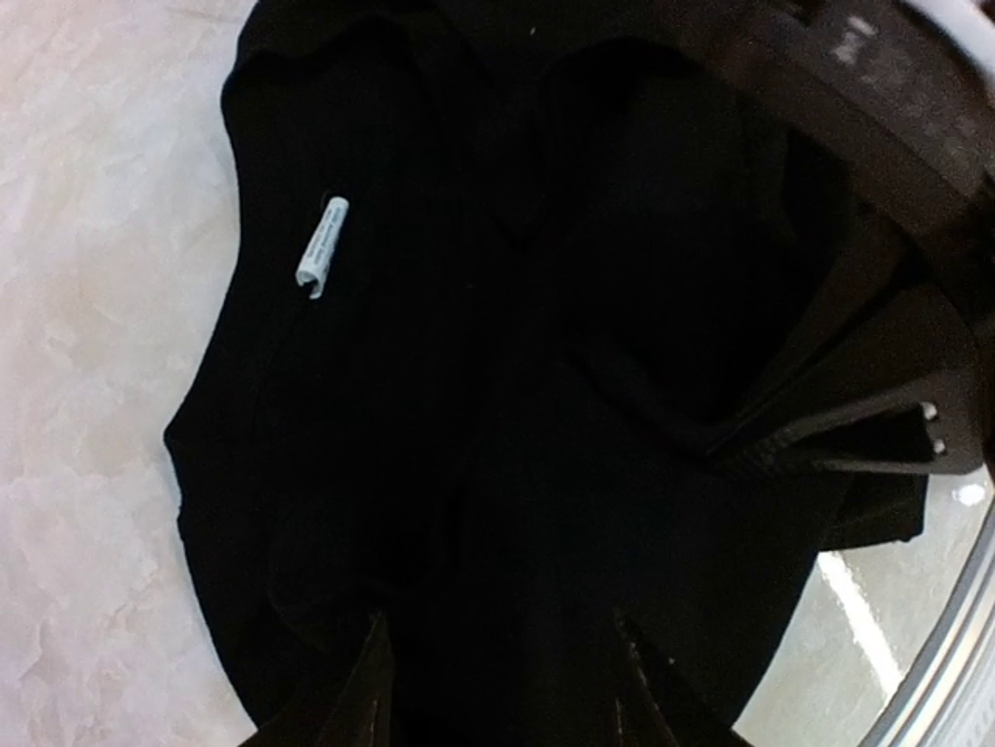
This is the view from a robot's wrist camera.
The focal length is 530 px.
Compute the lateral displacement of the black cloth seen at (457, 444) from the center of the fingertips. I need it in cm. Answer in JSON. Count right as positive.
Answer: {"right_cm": -1.1}
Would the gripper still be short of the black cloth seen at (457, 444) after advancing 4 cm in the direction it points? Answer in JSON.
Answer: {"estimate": true}
